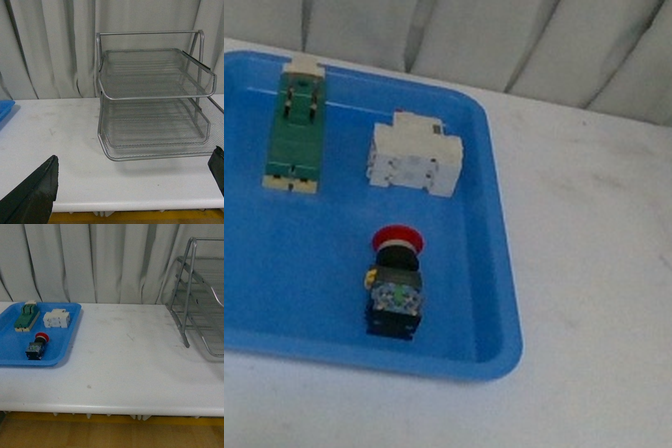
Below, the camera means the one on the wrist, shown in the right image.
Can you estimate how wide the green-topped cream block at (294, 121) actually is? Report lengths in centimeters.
4.1 cm or so.
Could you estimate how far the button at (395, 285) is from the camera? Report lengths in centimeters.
It's roughly 44.8 cm from the lens.
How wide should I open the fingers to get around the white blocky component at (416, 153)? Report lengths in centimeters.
Probably around 7.6 cm.
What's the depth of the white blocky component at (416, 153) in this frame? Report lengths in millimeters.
I'd say 547 mm.
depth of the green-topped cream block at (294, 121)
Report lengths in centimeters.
It's about 55.1 cm away.
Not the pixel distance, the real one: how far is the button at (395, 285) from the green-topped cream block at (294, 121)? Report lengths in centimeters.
Estimated: 18.2 cm.
